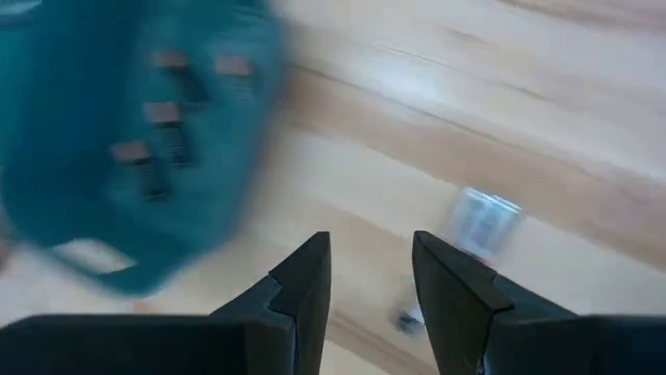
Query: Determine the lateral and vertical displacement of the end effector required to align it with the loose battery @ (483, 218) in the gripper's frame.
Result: right: 0.078 metres, then down: 0.032 metres
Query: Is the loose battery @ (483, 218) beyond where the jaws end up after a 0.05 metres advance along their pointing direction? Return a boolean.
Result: true
